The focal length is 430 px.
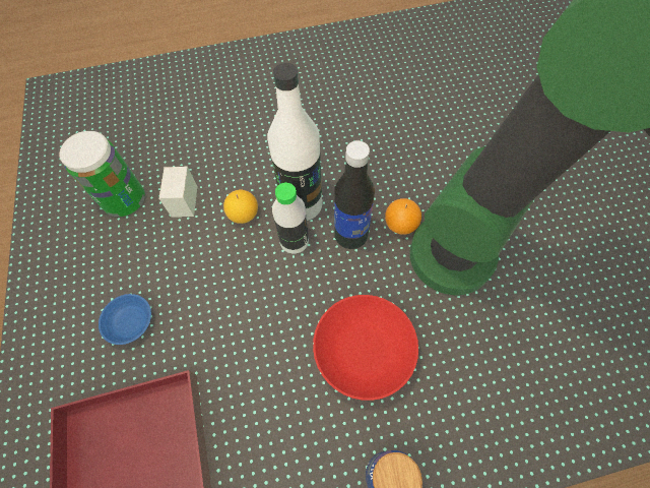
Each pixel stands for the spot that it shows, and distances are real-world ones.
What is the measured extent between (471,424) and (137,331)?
0.529 m

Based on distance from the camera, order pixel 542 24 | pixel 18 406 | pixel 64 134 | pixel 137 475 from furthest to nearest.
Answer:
1. pixel 542 24
2. pixel 64 134
3. pixel 18 406
4. pixel 137 475

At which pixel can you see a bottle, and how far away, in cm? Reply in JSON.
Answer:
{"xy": [295, 141], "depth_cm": 59.1}

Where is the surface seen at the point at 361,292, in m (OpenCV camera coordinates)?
(0.060, 0.080, 0.708)

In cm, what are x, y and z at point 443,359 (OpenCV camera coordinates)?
(18.2, 17.8, 65.6)

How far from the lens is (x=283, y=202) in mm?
614

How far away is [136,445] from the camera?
0.607 m

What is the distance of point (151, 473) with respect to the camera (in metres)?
0.591

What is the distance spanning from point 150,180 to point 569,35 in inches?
28.55

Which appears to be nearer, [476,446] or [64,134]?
[476,446]

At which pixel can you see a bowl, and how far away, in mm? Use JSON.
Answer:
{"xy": [366, 347], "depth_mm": 663}

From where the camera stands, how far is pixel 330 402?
0.631 meters

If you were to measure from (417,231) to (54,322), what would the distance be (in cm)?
61.7

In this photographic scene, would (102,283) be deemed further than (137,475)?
Yes

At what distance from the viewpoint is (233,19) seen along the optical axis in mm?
2080

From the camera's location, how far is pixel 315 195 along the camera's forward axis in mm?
717

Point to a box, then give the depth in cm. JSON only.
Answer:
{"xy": [178, 191], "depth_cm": 72.7}

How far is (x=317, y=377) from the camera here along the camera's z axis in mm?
647

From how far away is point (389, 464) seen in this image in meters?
0.499

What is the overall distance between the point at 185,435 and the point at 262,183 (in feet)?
1.459
